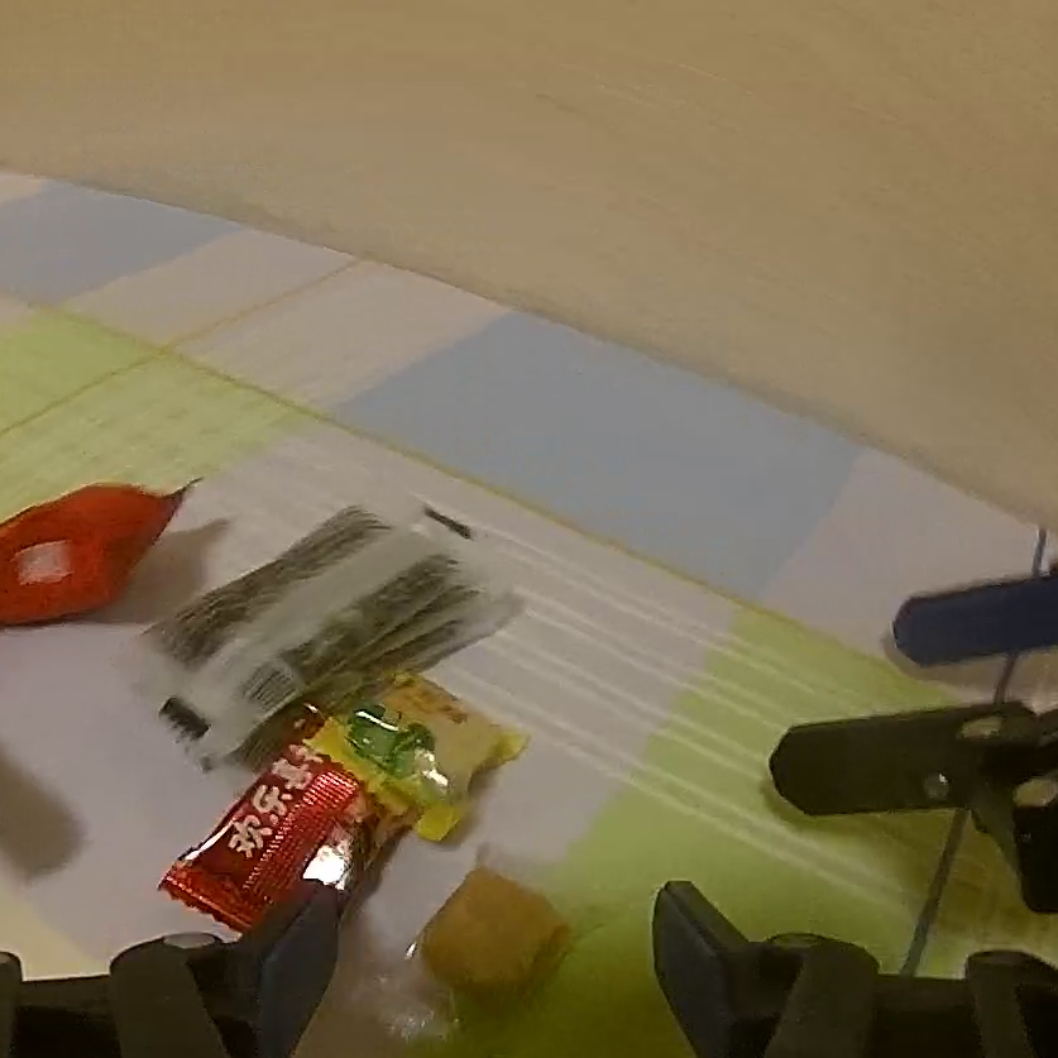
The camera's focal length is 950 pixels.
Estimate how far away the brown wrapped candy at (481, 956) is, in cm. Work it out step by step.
Physical size ≈ 2.5 cm
Edge pixels: (450, 995), (536, 891)
Size in pixels = √((536 − 450)² + (995 − 891)²) = 135 px
Distance = focal length × physical size / size in pixels = 950 × 2.5 / 135 = 17.6 cm
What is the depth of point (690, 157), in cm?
30.3
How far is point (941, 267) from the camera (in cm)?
28.2
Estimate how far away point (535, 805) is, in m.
0.20
